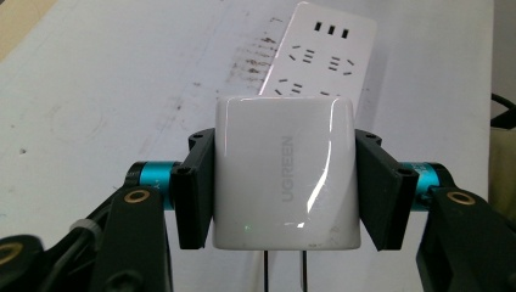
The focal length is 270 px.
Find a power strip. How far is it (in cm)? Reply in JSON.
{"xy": [321, 59], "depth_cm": 25.1}
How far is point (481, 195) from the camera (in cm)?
23.1
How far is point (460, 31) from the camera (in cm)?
30.2
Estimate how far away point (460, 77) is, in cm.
27.8
